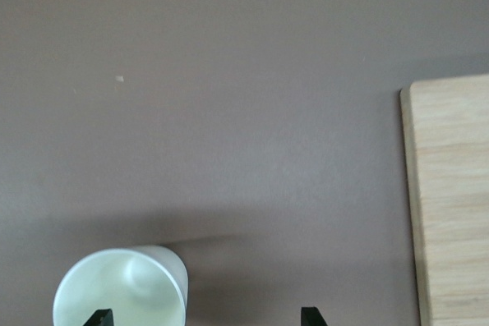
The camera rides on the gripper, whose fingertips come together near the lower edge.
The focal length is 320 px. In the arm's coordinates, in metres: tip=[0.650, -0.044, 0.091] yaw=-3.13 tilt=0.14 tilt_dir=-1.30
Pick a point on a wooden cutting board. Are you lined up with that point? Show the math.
Wooden cutting board: at (445, 111)
Spot straight below the gripper: (217, 271)
Gap right in the image ≈ 0.177 m
Gap up in the image ≈ 0.123 m
Image right, in the arm's axes = (cos(yaw), sin(yaw)) = (cos(-3.13), sin(-3.13)) = (-1.000, -0.012)
Image up, in the arm's axes = (-sin(yaw), cos(yaw)) = (0.012, -1.000)
Move = gap right · image right + gap up · image up = 0.177 · (-1.000, -0.012) + 0.123 · (0.012, -1.000) = (-0.176, -0.125) m
Goal = tip + move = (0.650, -0.044) + (-0.176, -0.125) = (0.474, -0.169) m
Length of the move = √((-0.176)² + (-0.125)²) = 0.216 m
Lined up (within 0.02 m)? 0.216 ≥ 0.02, so no
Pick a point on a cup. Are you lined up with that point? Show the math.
Cup: at (140, 282)
Spot straight below the gripper: (217, 271)
Gap right in the image ≈ -0.063 m
Gap up in the image ≈ -0.007 m
Image right, in the arm's axes = (cos(yaw), sin(yaw)) = (cos(-3.13), sin(-3.13)) = (-1.000, -0.012)
Image up, in the arm's axes = (-sin(yaw), cos(yaw)) = (0.012, -1.000)
Move = gap right · image right + gap up · image up = -0.063 · (-1.000, -0.012) + (-0.007) · (0.012, -1.000) = (0.063, 0.008) m
Goal = tip + move = (0.650, -0.044) + (0.063, 0.008) = (0.713, -0.036) m
Length of the move = √(0.063² + 0.008²) = 0.064 m
Lined up (within 0.02 m)? 0.064 ≥ 0.02, so no
